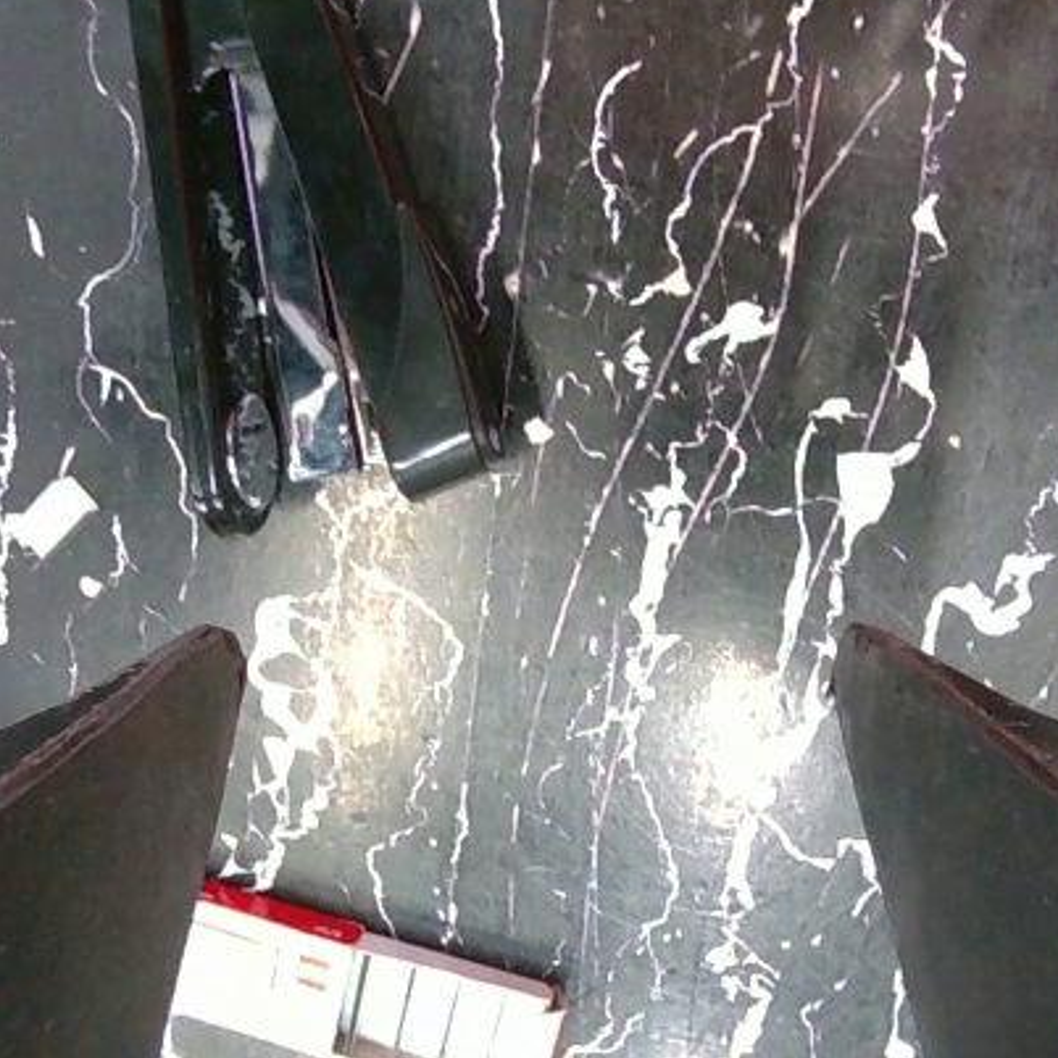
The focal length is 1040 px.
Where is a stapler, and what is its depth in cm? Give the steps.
Position in the image: (322, 330)
Edge pixels: (155, 212), (404, 168)
Apparent span = √((404 − 155)² + (212 − 168)²) = 253 px
Physical span ≈ 5.8 cm
Distance from the camera = focal length × physical span / apparent span = 1040 × 5.8 / 253 = 23.8 cm
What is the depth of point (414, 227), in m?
0.228
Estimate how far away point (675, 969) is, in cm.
28.3
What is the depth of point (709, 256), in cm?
24.2
